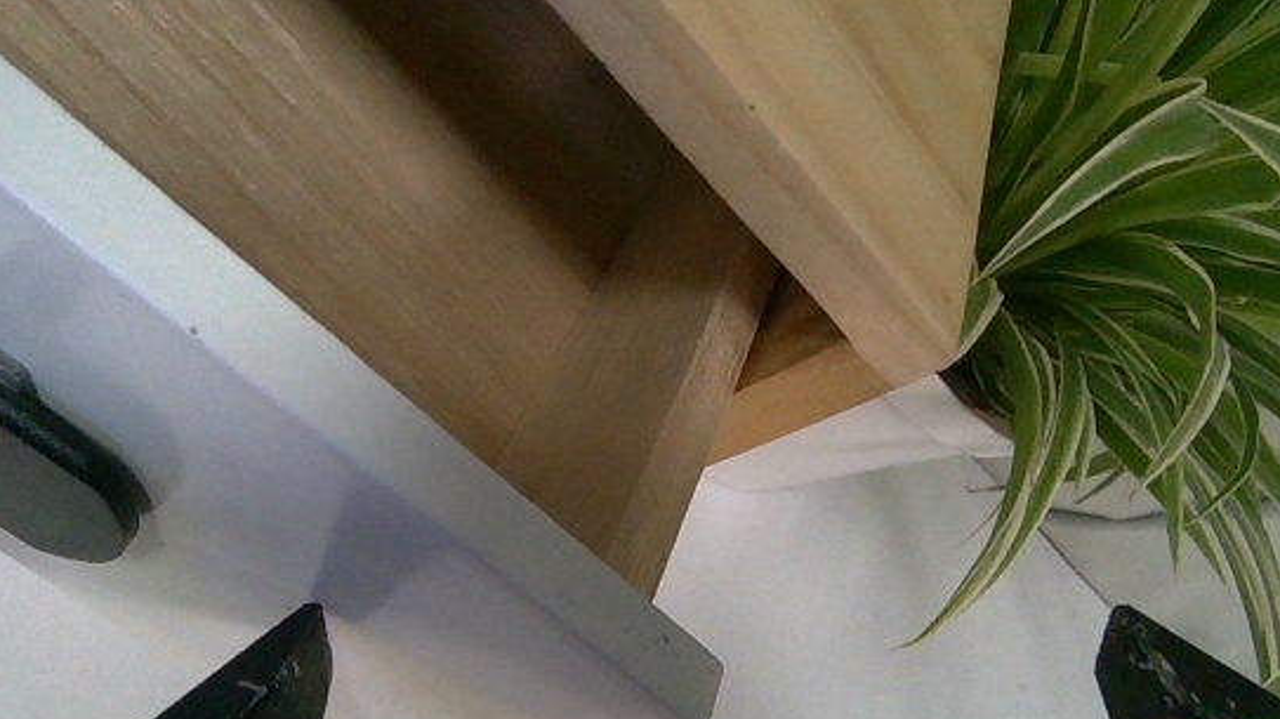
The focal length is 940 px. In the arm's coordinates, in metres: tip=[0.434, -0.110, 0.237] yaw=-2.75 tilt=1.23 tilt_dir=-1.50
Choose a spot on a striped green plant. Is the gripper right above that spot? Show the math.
Striped green plant: pixel (1186, 196)
Going straight down, the gripper lands at: (694, 629)
Gap right in the picture ≈ 0.145 m
Gap up in the picture ≈ 0.142 m
Picture right, in the arm's axes = (cos(yaw), sin(yaw)) = (cos(-2.75), sin(-2.75)) = (-0.924, -0.382)
Picture up, in the arm's axes = (-sin(yaw), cos(yaw)) = (0.382, -0.924)
Move = gap right × picture right + gap up × picture up = 0.145 × (-0.924, -0.382) + 0.142 × (0.382, -0.924) = (-0.080, -0.187) m
Target = tip + move = (0.434, -0.110) + (-0.080, -0.187) = (0.354, -0.297) m
Distance to move = √((-0.080)² + (-0.187)²) = 0.203 m
Lined up (within 0.02 m)? 0.203 ≥ 0.02, so no
